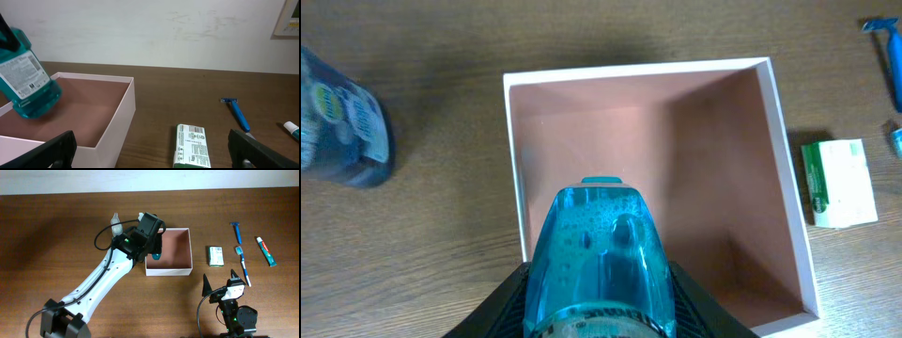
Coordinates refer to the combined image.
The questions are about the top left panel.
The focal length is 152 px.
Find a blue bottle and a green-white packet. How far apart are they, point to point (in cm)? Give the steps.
Blue bottle: pixel (28, 84), depth ≈ 23.2 cm
Green-white packet: pixel (191, 146), depth ≈ 26.1 cm
Gap across the image ≈ 28.1 cm
Depth gap = 26.1 - 23.2 = 2.9 cm
Total distance = sqrt(gap across the image^2 + depth gap^2) = sqrt(28.1^2 + 2.9^2) = 28.2 cm
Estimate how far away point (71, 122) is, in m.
0.352
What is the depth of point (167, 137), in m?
0.314
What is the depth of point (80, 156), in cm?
18.9
